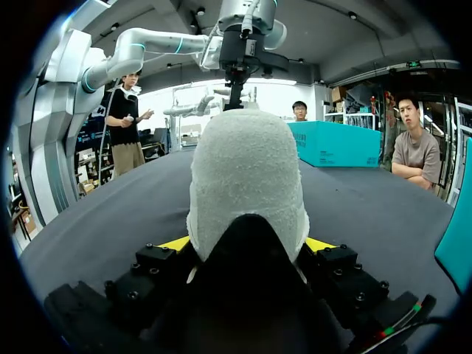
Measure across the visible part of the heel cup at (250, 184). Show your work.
Actual span ≈ 6.0 cm
Endpoints: (190, 184), (302, 185)
Span in pixels = √((302 - 190)² + (185 - 184)²) = 112 px
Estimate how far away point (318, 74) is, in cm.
393.8
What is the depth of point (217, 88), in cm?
142.4
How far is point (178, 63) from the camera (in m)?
3.653
